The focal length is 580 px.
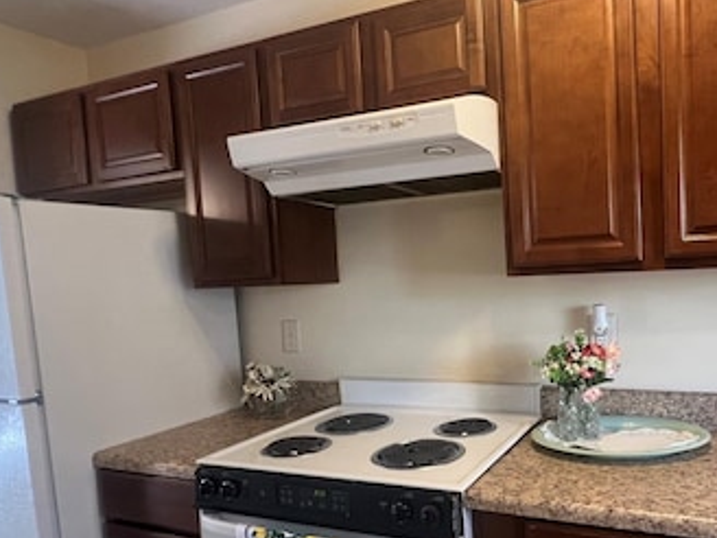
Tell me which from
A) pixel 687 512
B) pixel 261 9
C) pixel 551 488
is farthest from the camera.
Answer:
pixel 261 9

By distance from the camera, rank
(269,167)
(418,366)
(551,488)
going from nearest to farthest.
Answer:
(551,488)
(269,167)
(418,366)

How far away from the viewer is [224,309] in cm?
241

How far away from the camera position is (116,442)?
1980 millimetres

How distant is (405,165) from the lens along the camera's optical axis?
1585 mm

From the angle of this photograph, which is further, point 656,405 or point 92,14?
point 92,14

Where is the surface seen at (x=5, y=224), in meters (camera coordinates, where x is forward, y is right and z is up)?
(1.80, -0.89, 0.10)

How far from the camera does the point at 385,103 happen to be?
1.71 m

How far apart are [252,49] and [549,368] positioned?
4.45ft

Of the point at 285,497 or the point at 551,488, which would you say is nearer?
the point at 551,488

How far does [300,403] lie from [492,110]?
53.1 inches

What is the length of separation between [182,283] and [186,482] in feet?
2.51

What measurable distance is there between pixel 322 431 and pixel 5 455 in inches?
33.3

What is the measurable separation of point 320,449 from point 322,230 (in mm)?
818

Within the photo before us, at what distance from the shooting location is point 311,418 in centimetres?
203

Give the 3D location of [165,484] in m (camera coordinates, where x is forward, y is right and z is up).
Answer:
(1.77, -0.52, -0.62)

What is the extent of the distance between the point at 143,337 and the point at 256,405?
18.5 inches

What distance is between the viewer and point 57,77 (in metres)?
2.89

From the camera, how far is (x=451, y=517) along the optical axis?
121 cm

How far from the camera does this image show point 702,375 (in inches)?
58.4

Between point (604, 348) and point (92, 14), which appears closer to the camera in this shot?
point (604, 348)

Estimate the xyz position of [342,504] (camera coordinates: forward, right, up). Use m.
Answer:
(1.36, -0.03, -0.55)

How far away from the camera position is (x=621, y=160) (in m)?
1.33
